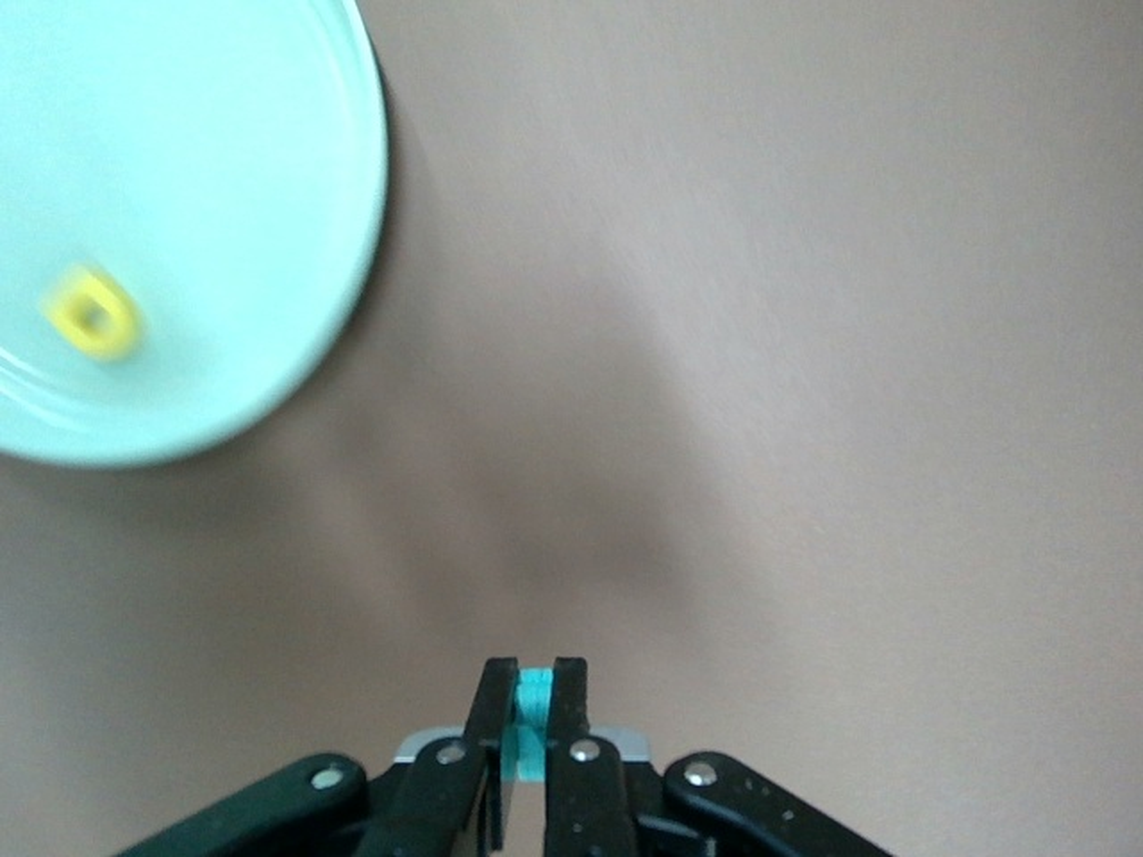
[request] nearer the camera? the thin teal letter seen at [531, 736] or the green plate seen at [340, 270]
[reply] The thin teal letter
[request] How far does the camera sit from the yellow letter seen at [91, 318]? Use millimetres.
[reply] 230 mm
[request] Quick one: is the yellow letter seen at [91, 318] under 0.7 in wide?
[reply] No
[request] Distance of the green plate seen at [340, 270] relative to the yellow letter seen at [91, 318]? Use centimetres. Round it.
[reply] 9 cm
